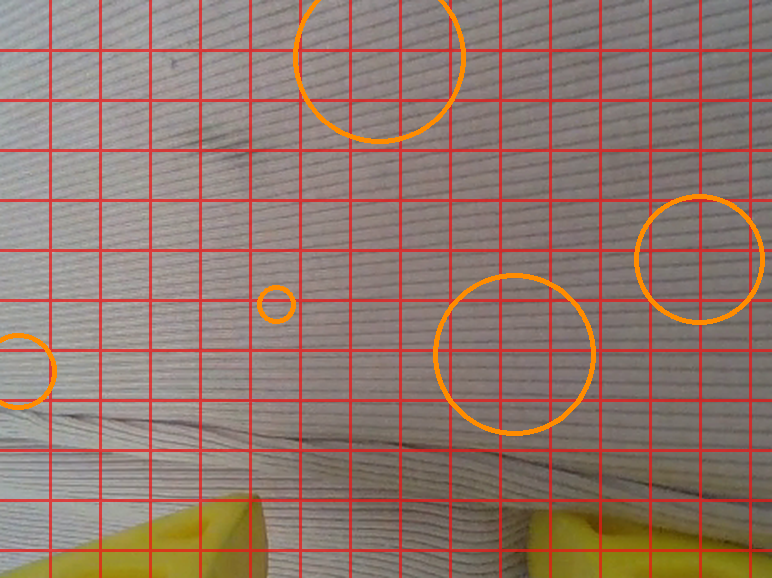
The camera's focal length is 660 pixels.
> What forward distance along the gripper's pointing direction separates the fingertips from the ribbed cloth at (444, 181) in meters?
0.014 metres.
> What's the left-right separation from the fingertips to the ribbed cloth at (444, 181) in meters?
Right 0.006 metres.
